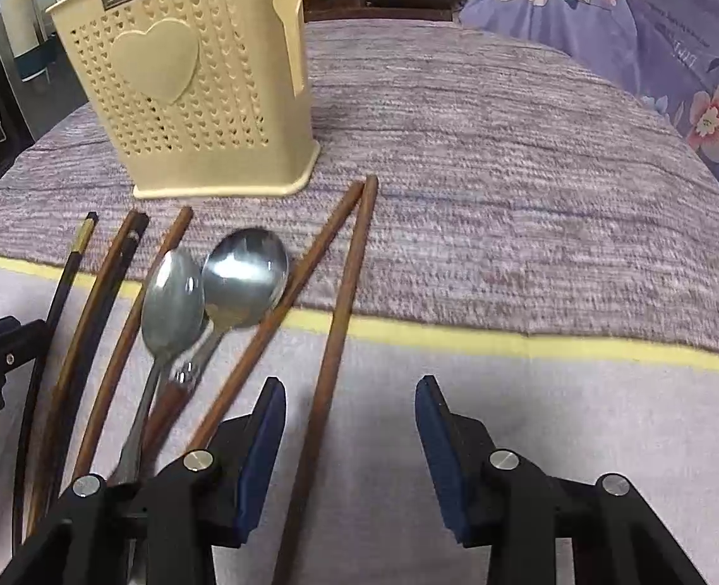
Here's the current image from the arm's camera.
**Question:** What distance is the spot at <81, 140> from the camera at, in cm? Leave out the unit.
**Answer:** 33.1

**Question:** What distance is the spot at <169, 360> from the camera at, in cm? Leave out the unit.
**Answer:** 15.9

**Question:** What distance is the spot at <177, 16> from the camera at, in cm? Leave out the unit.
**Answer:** 13.6

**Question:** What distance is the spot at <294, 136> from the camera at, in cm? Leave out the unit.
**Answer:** 21.0

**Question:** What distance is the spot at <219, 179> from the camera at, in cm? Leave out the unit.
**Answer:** 22.5

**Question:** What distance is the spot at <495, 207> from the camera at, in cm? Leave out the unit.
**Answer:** 21.1

